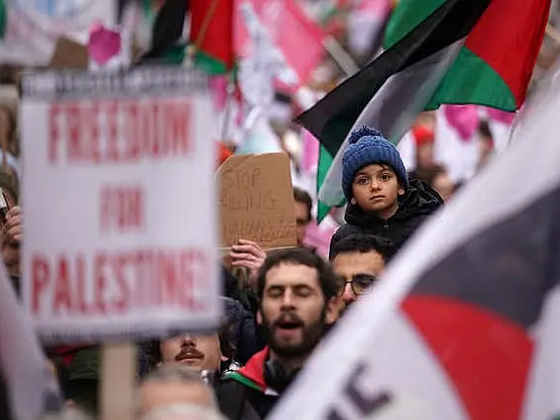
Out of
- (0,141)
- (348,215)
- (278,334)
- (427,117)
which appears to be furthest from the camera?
(427,117)

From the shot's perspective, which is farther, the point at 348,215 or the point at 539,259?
the point at 348,215

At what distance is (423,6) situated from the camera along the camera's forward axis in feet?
55.6

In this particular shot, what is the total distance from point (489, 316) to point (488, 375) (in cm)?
15

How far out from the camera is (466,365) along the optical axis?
8578 millimetres

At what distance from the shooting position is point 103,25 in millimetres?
23830

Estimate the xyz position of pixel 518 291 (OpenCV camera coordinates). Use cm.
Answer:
(60, 21, 871)

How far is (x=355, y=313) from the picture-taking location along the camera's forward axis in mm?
8579

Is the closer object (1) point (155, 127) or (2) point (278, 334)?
(1) point (155, 127)

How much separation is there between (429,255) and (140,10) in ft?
111

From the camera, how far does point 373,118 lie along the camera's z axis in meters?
15.8

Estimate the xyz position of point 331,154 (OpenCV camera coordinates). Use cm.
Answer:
(24, -26, 1592)

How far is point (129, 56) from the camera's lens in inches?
1026

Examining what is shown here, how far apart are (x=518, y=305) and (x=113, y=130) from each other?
113cm

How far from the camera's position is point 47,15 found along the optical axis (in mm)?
32025

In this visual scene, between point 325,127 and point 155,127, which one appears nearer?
point 155,127

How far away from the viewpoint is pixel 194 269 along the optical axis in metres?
8.39

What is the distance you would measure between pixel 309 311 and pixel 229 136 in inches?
452

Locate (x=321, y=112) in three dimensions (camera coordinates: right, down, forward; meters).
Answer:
(0.19, -0.45, 15.84)

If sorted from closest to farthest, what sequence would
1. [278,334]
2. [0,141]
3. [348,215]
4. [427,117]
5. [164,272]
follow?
[164,272], [278,334], [348,215], [0,141], [427,117]

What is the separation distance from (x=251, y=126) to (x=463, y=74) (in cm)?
596

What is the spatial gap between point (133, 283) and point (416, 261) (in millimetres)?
765

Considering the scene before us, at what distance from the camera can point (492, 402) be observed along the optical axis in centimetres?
856
